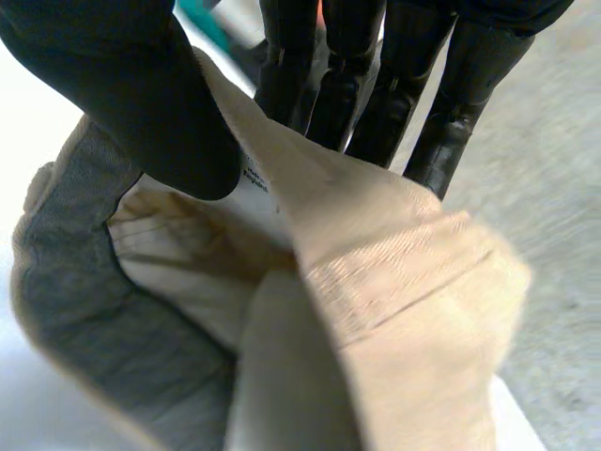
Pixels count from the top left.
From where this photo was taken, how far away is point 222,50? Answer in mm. It's 504 mm away.
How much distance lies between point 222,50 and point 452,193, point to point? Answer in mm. Looks like 479 mm.
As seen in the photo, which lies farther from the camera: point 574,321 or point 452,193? Point 452,193 is more distant.
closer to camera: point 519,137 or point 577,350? The nearer one is point 577,350.
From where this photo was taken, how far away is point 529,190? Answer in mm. It's about 623 mm away.
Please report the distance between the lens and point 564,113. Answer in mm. Approximately 610 mm.
